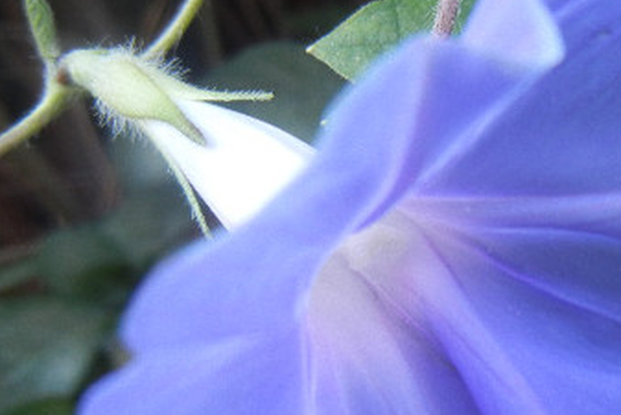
Work out how far the white flower tube near (x=194, y=131) is from the camera's viewpoint.
roughly 17 centimetres
Work out how far the morning glory flower near (x=439, y=320) is from the camera's viewpoint.
roughly 17 centimetres
Work out how far pixel (x=222, y=384) is from the camera's viewpoint.
roughly 15 centimetres
Work out how far pixel (x=410, y=367) is from the camera's viewpoint.
roughly 17 centimetres
Work out how far pixel (x=544, y=201) is from the camera's viewpoint.
roughly 17 centimetres
Work out how far pixel (x=175, y=369) is from the camera's viewpoint.
roughly 15 centimetres
Compute the norm of the vector from the morning glory flower near (x=439, y=320) to the white flower tube near (x=194, y=131).
roughly 3 centimetres
